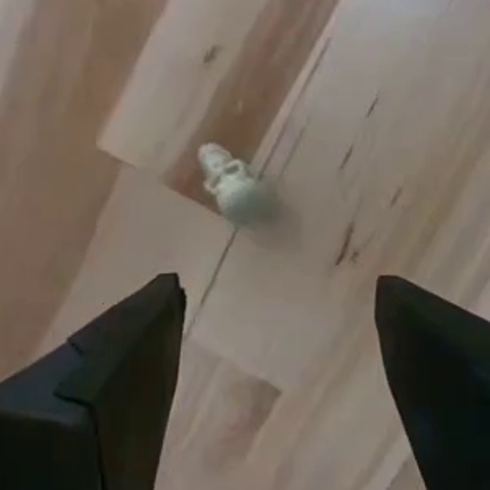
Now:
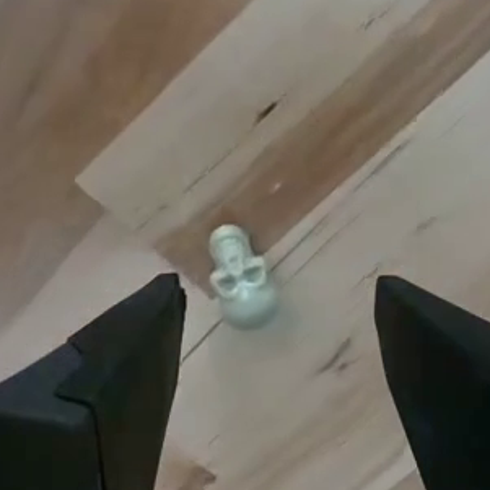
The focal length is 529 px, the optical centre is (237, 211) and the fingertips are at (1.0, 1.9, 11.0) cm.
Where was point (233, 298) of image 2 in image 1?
[220, 191]
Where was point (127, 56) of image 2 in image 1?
[105, 54]
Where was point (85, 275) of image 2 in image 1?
[120, 217]
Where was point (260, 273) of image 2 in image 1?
[238, 168]
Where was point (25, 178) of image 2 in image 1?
[64, 154]
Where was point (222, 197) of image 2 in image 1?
[200, 126]
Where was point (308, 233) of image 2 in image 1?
[277, 135]
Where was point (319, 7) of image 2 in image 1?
out of view
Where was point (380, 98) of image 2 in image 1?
[292, 19]
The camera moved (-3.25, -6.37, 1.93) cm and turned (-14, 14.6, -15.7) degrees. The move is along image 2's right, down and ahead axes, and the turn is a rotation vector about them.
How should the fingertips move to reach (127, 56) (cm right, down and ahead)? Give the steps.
Match in image 1: (105, 54)
Lens distortion: small
Without the rotation = (105, 54) rotated by (14, -14.6, 15.7) degrees = (3, -185)
Parallax in y = -185 - 56 = -241 px
Pixels from centre = -185 - 211 = -396 px
Depth = (focal length * move down - pixels from centre * move ahead) / parallax = (529 * (-6.37) - (-396) * 1.93) / (-241) = (-3369.73 - (-764.28)) / (-241) = -2605.45 / (-241) = 10.8 cm
Right of the camera = (x - centre x) * depth / focal length = (127 - 237) * 10.8 / 529 = -2.2 cm
Down from the camera = (y - centre y) * depth / focal length = (56 - 211) * 10.8 / 529 = -3.2 cm
Offset = (right, down, depth) - fingertips = (-2.2, -3.2, 10.8) - (1.0, 1.9, 11.0) = (-3.2, -5.1, -0.2) cm
Would closing now pinch that exact spot? no
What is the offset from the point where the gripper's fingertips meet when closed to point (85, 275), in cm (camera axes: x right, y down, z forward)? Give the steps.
Match in image 1: (120, 217)
Lens distortion: small
Without the rotation = (120, 217) rotated by (14, -14.6, 15.7) degrees = (-17, 23)
Parallax in y = 23 - 275 = -252 px
Pixels from centre = 23 - 211 = -188 px
Depth = (focal length * move down - pixels from centre * move ahead) / parallax = (529 * (-6.37) - (-188) * 1.93) / (-252) = (-3369.73 - (-362.84)) / (-252) = -3006.89 / (-252) = 11.9 cm
Right of the camera = (x - centre x) * depth / focal length = (85 - 237) * 11.9 / 529 = -3.4 cm
Down from the camera = (y - centre y) * depth / focal length = (275 - 211) * 11.9 / 529 = 1.4 cm
Offset = (right, down, depth) - fingertips = (-3.4, 1.4, 11.9) - (1.0, 1.9, 11.0) = (-4.4, -0.5, 0.9) cm
Would closing now pinch that exact spot? maybe
